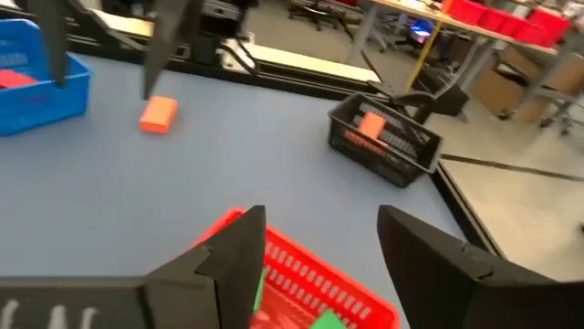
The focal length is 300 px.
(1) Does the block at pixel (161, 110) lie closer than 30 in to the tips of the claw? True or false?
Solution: true
